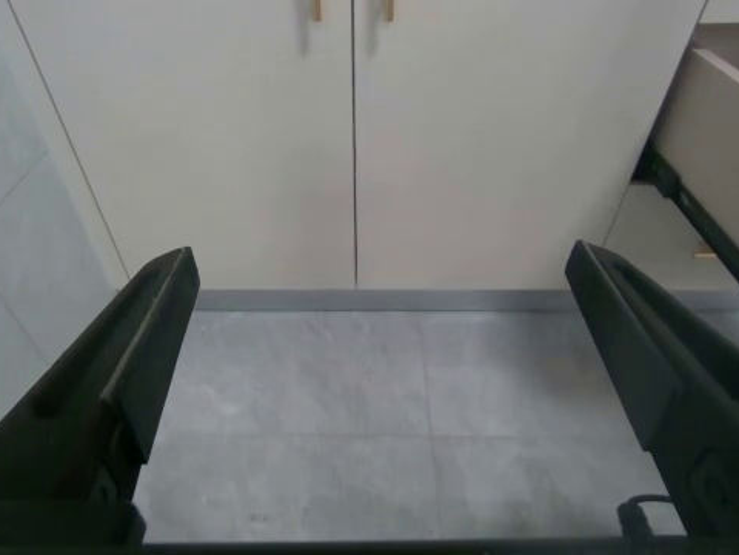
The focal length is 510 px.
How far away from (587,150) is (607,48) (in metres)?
0.140

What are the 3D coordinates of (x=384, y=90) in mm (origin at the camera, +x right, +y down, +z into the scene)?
(18, -242, 645)

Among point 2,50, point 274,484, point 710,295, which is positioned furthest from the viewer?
point 710,295

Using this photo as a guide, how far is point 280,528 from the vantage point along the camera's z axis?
692 mm

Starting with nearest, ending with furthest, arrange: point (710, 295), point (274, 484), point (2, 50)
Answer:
point (2, 50) < point (274, 484) < point (710, 295)

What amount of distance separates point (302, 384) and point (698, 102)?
0.709 meters

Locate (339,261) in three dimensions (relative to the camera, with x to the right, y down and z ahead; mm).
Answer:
(-53, -29, 858)

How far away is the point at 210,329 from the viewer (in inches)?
38.55

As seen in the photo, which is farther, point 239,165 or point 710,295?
point 710,295

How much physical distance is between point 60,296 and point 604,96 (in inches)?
31.95

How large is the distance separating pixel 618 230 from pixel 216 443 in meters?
0.733

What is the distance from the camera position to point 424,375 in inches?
35.71

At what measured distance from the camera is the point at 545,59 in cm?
62.3

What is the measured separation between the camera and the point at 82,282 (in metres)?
0.774

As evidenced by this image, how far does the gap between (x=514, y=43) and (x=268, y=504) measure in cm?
70.1

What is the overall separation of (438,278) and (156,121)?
51.5 cm

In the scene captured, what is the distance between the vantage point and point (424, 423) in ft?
2.717

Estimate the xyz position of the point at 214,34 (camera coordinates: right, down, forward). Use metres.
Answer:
(-0.186, -0.291, 0.589)

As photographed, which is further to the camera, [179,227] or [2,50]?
[179,227]

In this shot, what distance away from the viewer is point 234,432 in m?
0.802

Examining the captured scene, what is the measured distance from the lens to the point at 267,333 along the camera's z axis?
0.974 metres

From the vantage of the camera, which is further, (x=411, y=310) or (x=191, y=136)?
(x=411, y=310)

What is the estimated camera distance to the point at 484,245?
2.755 feet
